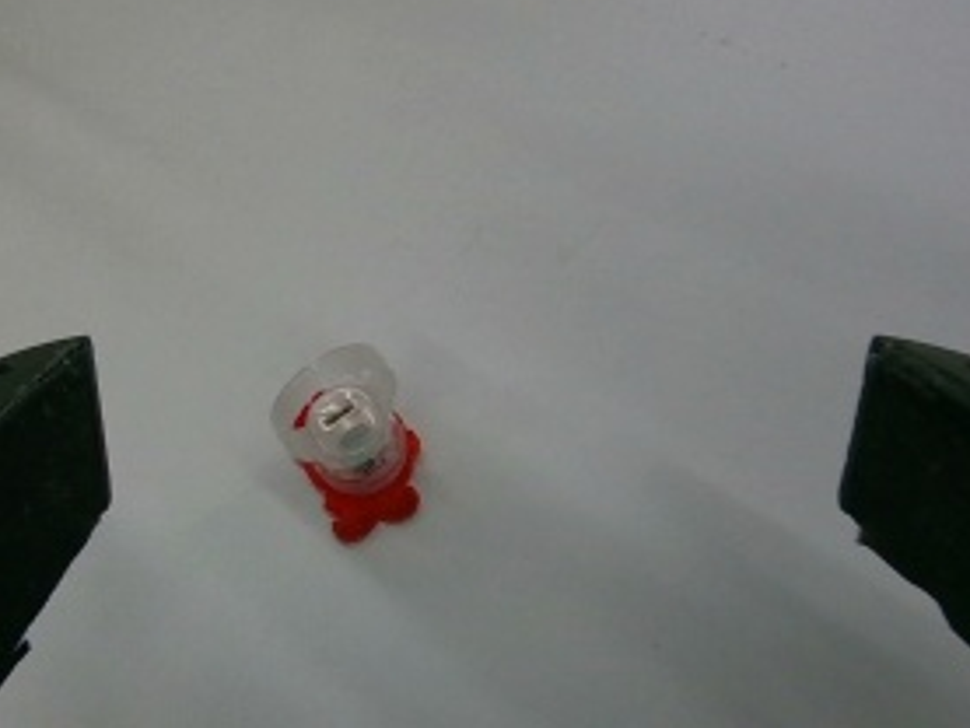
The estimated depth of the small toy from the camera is 122 millimeters.
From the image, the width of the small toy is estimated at 18 millimeters.
